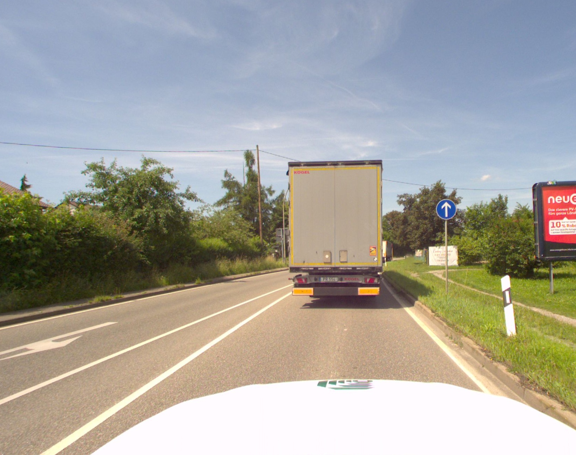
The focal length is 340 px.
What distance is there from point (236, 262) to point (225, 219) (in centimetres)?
449

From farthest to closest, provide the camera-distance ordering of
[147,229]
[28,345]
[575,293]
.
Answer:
[147,229], [575,293], [28,345]

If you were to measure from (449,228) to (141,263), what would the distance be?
27.7 metres

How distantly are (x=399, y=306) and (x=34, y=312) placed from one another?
31.2 ft

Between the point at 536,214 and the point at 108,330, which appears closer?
the point at 108,330

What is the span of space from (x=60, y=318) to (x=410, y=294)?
947cm

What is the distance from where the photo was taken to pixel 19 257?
10.8 metres

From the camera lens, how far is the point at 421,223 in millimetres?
33543

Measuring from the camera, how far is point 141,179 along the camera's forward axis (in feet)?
56.5

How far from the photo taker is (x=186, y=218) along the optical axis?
18.3 m

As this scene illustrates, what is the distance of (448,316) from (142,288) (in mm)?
12769

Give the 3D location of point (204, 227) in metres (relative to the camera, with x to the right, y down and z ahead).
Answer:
(-5.15, 0.05, 23.11)

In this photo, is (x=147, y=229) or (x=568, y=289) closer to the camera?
(x=568, y=289)

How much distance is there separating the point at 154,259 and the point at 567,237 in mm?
17758

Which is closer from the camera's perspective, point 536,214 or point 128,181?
point 536,214

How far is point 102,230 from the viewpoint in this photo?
46.4 ft

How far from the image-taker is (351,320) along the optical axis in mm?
7105

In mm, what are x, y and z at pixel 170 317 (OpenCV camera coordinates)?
(-2774, 2183, 8680)

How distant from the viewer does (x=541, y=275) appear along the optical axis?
17365 mm

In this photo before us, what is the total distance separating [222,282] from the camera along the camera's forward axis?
18808mm

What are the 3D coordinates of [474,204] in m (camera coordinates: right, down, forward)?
(35.75, -4.45, 60.81)

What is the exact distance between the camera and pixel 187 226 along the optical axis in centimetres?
1956

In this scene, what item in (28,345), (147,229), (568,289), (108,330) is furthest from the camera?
(147,229)
